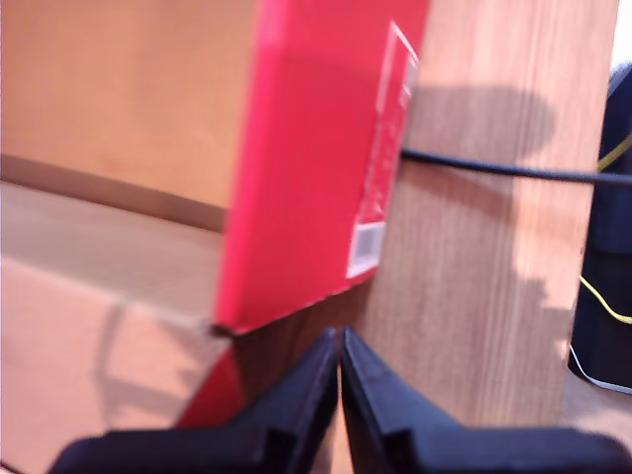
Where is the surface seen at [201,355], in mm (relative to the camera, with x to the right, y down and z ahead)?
(-28, 24, 99)

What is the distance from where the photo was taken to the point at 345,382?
0.112 m

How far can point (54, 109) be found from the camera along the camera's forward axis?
11.11 inches

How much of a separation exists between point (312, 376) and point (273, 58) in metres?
0.067

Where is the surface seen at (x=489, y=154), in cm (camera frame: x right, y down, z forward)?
(6.7, -3.8, 18.6)

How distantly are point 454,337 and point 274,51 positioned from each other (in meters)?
0.145

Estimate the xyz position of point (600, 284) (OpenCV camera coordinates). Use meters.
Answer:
(0.528, 0.075, 0.868)

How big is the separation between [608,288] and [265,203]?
949 mm

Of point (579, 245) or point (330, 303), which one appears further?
point (330, 303)

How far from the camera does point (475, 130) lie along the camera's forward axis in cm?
18.8

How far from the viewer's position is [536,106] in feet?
0.589

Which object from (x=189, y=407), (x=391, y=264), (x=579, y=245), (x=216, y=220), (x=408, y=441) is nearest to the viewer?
(x=408, y=441)

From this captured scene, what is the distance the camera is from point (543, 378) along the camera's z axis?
0.180m

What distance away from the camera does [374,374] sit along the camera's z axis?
0.099 meters

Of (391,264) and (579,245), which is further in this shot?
(391,264)

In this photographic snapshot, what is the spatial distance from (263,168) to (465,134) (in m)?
0.124

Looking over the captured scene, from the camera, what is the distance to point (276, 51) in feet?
0.293

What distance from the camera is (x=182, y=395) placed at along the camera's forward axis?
102 millimetres

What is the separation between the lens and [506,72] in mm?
184

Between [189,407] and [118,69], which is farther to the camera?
[118,69]

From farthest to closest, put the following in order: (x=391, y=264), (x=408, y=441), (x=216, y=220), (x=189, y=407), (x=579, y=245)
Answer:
(x=216, y=220) > (x=391, y=264) > (x=579, y=245) > (x=189, y=407) > (x=408, y=441)

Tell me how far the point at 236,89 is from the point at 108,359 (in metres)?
0.161

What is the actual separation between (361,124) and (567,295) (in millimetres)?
107
